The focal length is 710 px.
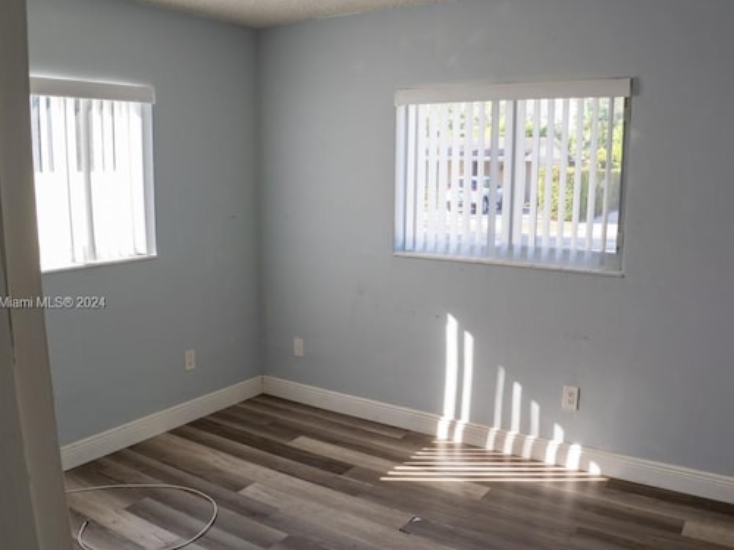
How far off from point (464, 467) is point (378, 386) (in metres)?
0.82

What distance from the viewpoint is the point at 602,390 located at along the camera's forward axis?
3436 mm

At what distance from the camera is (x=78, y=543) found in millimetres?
2881

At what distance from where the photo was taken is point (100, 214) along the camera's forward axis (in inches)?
145

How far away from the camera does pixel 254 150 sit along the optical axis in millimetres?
4493

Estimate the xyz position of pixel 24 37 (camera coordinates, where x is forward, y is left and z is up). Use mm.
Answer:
(479, 227, 157)

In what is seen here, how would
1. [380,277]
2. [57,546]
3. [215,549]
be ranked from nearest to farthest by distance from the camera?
[57,546] → [215,549] → [380,277]

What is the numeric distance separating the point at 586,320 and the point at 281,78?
2.33 metres

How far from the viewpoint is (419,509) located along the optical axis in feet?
10.3

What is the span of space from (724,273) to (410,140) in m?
1.74

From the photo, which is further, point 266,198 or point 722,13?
point 266,198

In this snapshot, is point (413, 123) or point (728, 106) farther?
point (413, 123)

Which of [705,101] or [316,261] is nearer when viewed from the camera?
[705,101]

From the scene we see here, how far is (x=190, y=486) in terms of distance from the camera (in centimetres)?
338

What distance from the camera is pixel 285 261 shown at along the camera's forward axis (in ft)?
14.8

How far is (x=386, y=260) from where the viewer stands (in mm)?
4068

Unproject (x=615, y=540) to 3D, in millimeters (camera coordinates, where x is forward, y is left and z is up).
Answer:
(2864, -1033, -1102)

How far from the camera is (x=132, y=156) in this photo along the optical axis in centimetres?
379

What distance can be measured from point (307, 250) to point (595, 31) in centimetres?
204

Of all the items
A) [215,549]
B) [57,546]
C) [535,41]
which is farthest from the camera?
[535,41]

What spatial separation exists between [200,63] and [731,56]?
2.73 metres

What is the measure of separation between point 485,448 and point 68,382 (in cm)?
219

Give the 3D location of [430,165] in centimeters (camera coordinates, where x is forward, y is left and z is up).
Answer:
(385, -35, 60)
